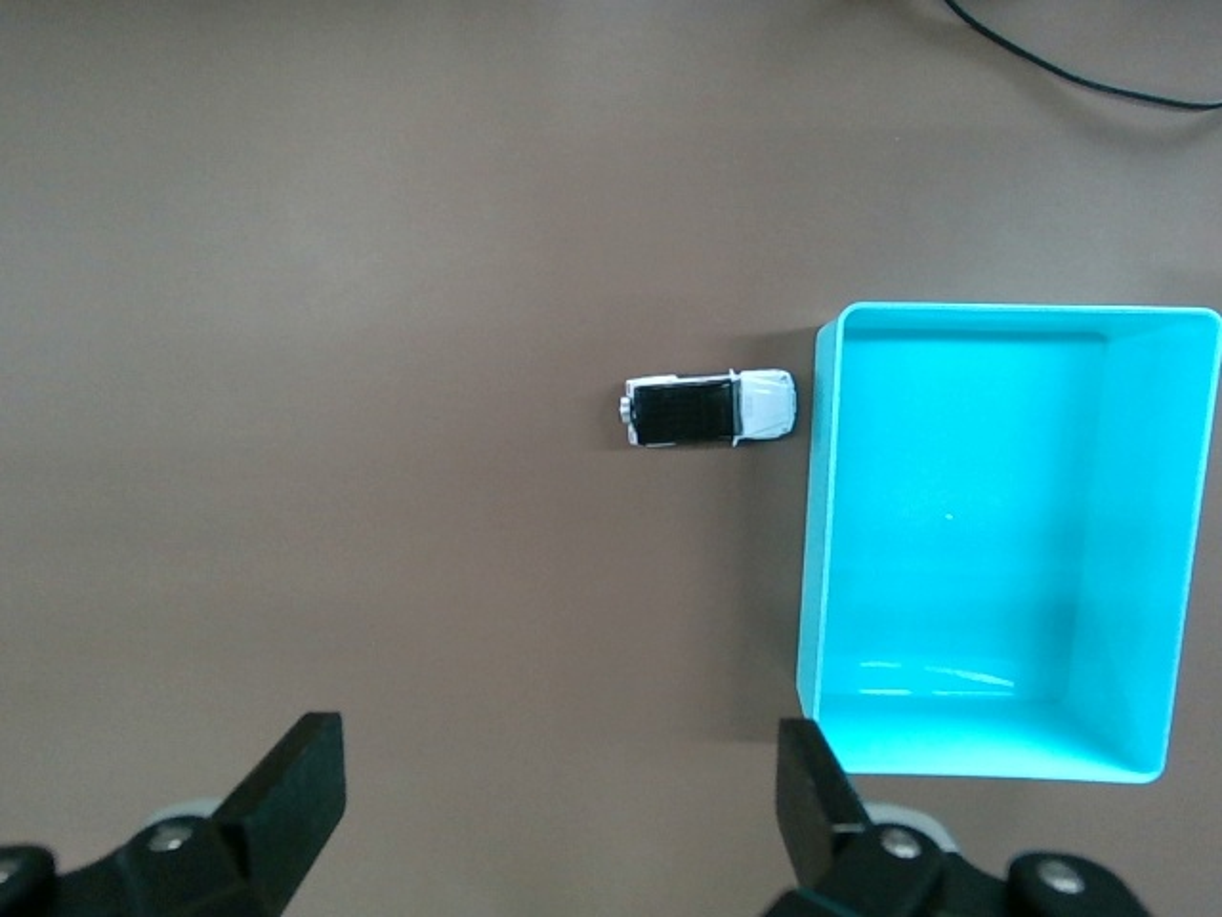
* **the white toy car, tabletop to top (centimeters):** 4.4
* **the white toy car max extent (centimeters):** 13.0
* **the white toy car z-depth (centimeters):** 53.7
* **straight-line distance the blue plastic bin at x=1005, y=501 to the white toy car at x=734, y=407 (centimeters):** 23.4
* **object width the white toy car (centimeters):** 4.6
